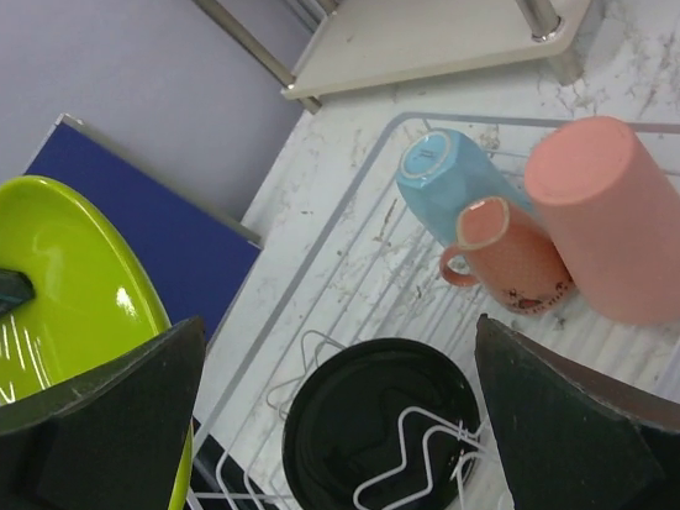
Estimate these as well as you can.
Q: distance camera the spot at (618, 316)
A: 322 mm
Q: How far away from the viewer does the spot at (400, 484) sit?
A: 337 mm
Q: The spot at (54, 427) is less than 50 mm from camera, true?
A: Nope
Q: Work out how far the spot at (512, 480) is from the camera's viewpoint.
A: 116 mm
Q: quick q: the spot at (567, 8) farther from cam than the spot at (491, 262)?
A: Yep
